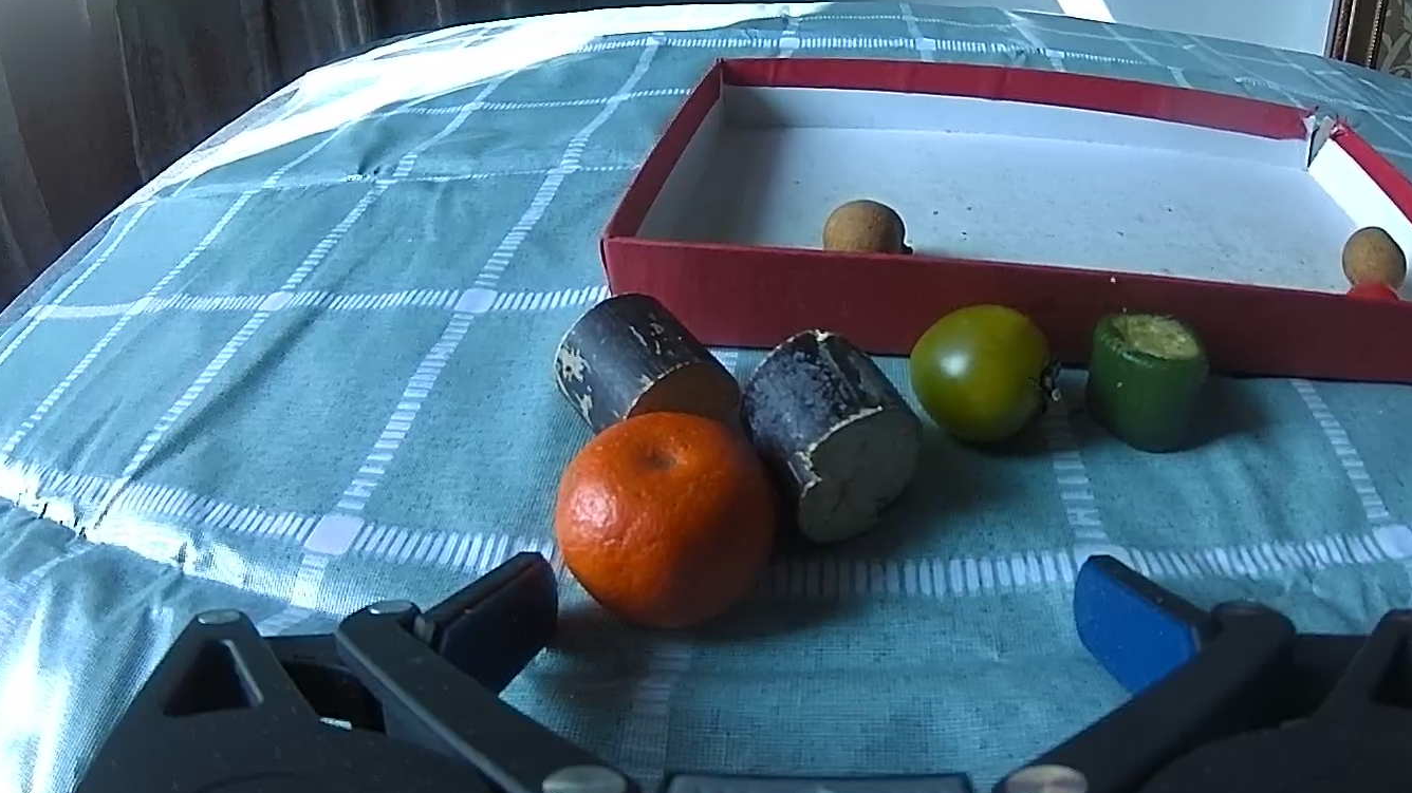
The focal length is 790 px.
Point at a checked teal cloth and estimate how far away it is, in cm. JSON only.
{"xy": [278, 394], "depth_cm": 20.5}
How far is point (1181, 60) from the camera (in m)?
0.54
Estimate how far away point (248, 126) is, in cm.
44.1
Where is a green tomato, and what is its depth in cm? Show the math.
Location: (983, 375)
Endpoints: (941, 319), (1026, 424)
Apparent size = sqrt((1026 - 941)^2 + (424 - 319)^2) = 135 px
True size ≈ 3.3 cm
Depth = focal length * true size / apparent size = 790 * 3.3 / 135 = 19.3 cm
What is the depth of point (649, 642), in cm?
14.7
